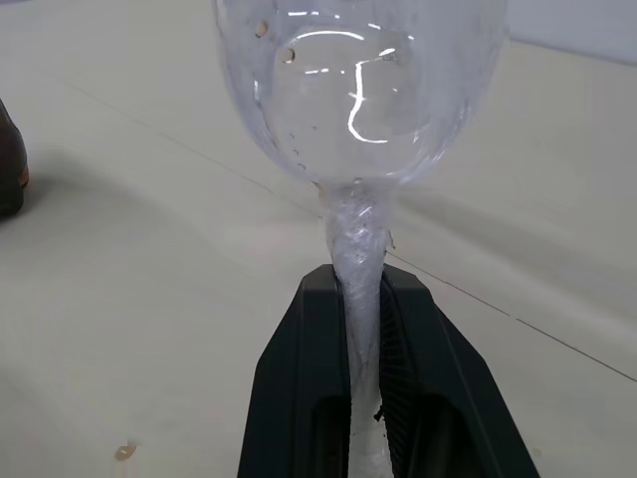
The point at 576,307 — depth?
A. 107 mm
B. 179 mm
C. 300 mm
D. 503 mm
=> B
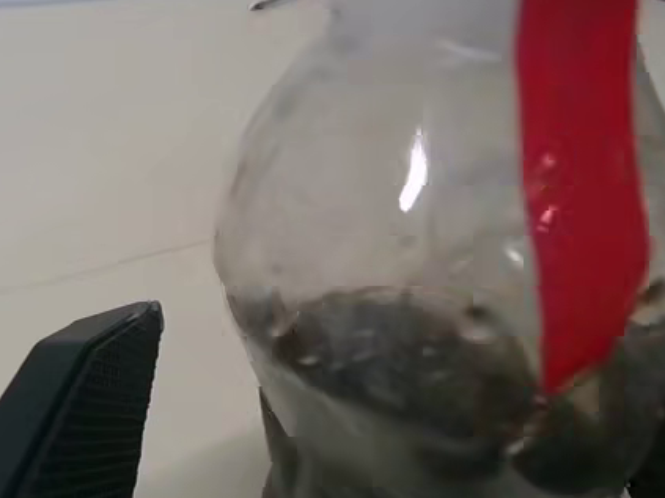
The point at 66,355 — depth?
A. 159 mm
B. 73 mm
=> B
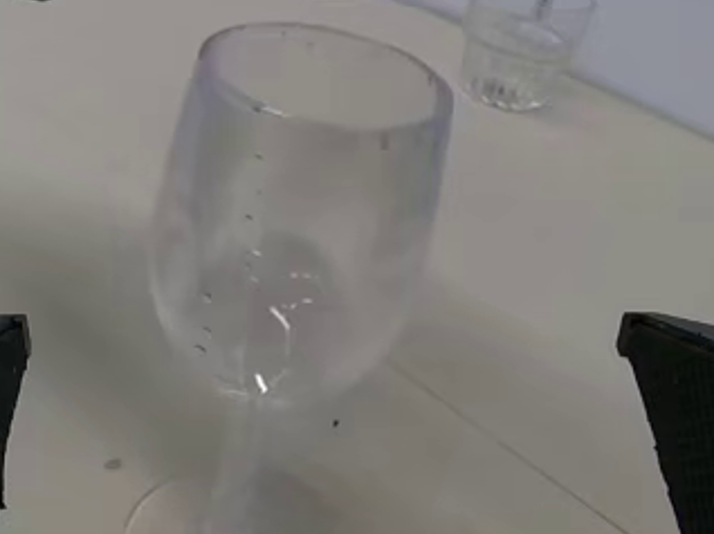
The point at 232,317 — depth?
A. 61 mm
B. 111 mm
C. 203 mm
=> C
